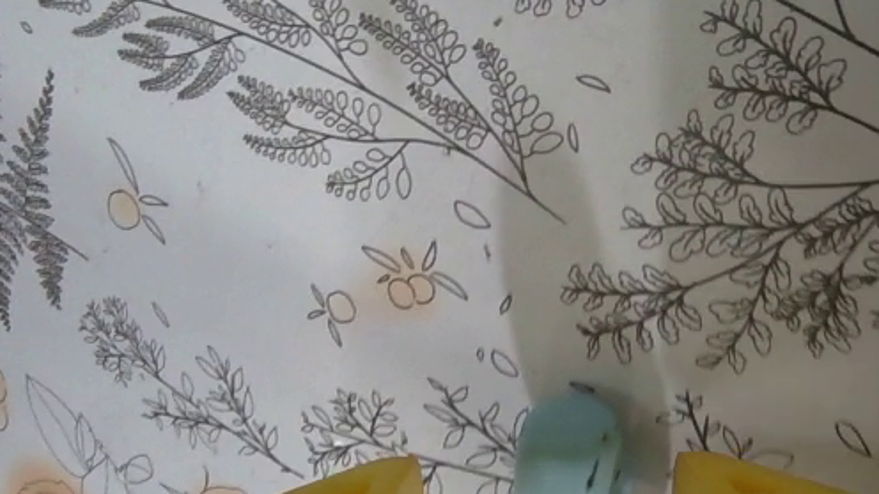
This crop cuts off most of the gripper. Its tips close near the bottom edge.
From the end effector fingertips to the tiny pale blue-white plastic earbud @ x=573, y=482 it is 3 mm.
